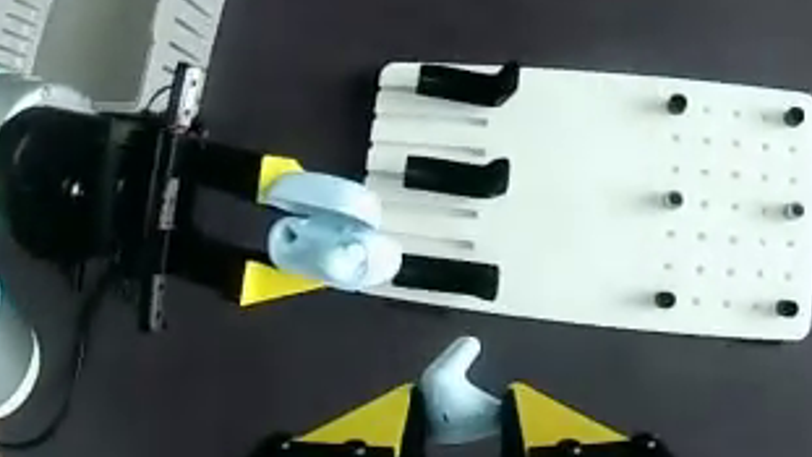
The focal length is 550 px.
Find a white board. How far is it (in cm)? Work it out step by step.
Location: (583, 236)
Edge pixels: (583, 323), (604, 73)
Size in pixels = √((604 - 583)² + (323 - 73)²) = 251 px
Actual size ≈ 15.8 cm
Distance from the camera = focal length · actual size / size in pixels = 550 · 15.8 / 251 = 34.6 cm
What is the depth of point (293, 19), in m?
0.408
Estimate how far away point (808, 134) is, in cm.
31.2
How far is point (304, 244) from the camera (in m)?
0.207
